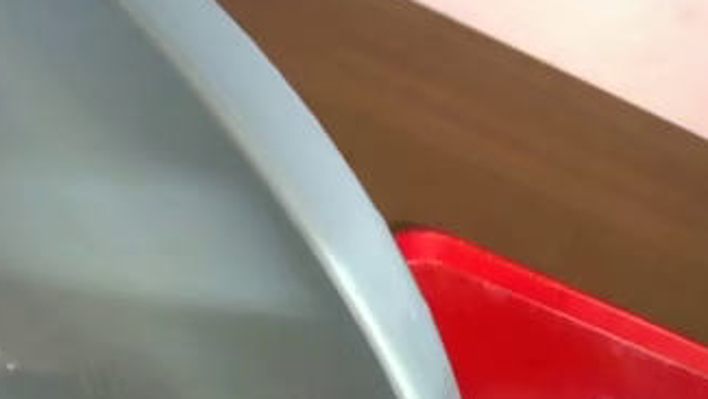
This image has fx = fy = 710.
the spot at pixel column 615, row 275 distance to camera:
49.4 cm
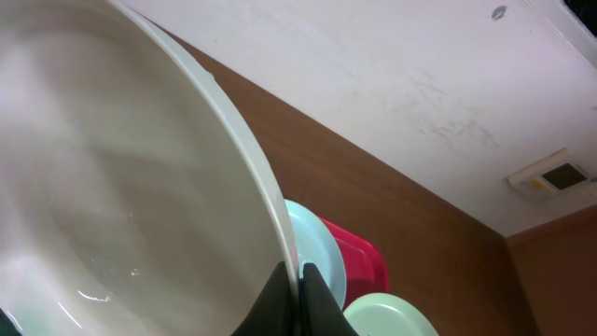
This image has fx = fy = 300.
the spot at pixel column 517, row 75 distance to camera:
51.7 cm
